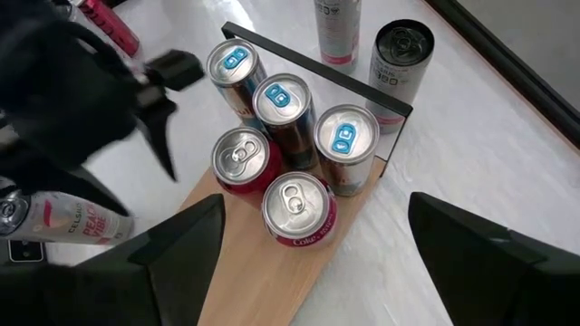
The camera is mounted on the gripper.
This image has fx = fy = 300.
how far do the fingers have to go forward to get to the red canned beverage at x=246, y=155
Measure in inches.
around 5.9 in
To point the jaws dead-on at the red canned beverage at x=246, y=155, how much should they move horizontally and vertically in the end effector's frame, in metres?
0.048 m to the left and 0.029 m down
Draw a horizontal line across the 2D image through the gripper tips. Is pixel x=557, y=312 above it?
no
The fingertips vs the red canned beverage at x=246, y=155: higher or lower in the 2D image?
lower
